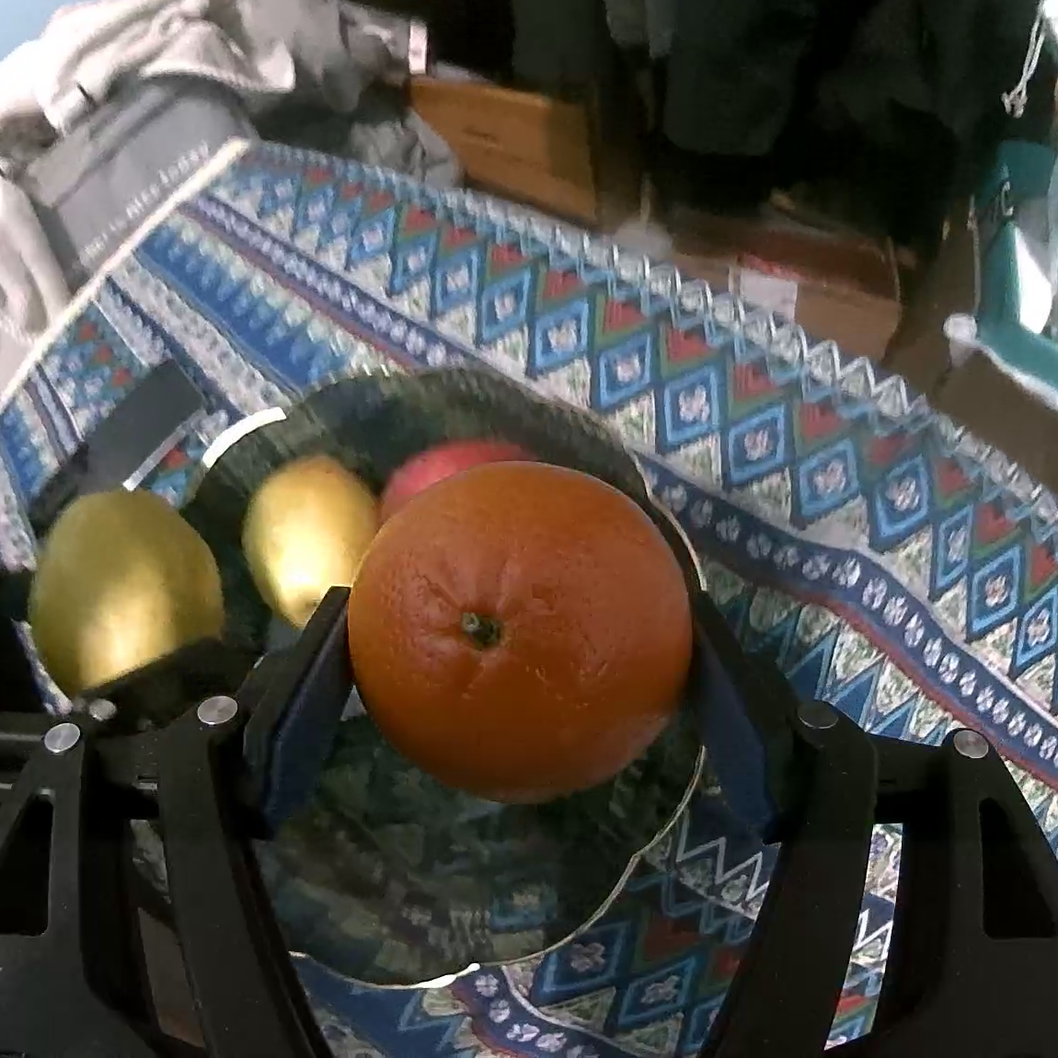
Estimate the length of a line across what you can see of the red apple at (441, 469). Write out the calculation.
True span ≈ 5.1 cm
Endpoints: (382, 495), (506, 442)
Apparent span = √((506 − 382)² + (495 − 442)²) = 135 px
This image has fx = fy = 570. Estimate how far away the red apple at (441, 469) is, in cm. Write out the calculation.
Distance from the camera = focal length × true span / apparent span = 570 × 5.1 / 135 = 21.5 cm
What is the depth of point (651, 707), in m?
0.087
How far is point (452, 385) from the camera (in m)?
0.237
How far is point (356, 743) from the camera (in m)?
0.214
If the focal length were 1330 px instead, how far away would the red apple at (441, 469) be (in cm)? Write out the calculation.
Distance from the camera = focal length × true span / apparent span = 1330 × 5.1 / 135 = 50.2 cm
